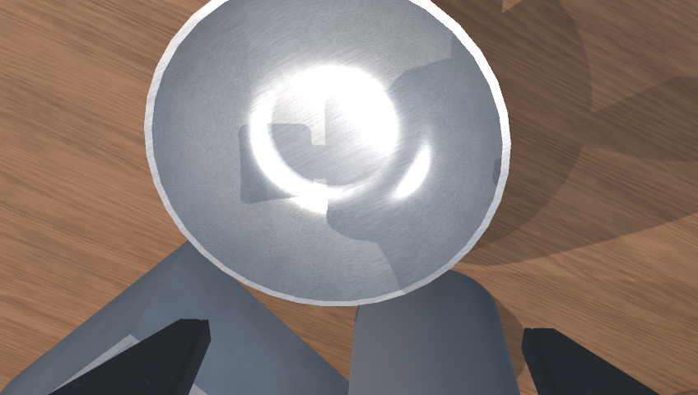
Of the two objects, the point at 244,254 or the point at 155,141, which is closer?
the point at 155,141

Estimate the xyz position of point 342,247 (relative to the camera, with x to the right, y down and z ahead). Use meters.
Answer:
(-0.003, 0.024, 0.252)

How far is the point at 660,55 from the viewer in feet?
0.709

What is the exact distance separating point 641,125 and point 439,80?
95mm

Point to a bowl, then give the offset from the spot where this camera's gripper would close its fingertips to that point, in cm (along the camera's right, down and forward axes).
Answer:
(328, 144), offset (-1.4, -5.9, 10.8)

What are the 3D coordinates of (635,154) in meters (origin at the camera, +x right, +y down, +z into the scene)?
(0.129, -0.020, 0.237)

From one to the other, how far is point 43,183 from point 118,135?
5.4 centimetres

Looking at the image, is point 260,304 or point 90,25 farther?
point 260,304

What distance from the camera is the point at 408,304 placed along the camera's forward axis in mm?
251

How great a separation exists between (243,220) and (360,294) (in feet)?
0.211

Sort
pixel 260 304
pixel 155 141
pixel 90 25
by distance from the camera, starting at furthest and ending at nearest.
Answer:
pixel 260 304, pixel 90 25, pixel 155 141

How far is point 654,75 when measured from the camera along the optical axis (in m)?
0.220

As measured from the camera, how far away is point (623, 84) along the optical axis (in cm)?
22.3

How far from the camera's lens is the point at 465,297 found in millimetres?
257

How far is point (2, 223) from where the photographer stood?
28.1cm

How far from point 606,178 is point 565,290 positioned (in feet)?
0.218

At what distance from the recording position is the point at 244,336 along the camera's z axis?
0.267 m

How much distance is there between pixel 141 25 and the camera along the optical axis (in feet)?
0.741
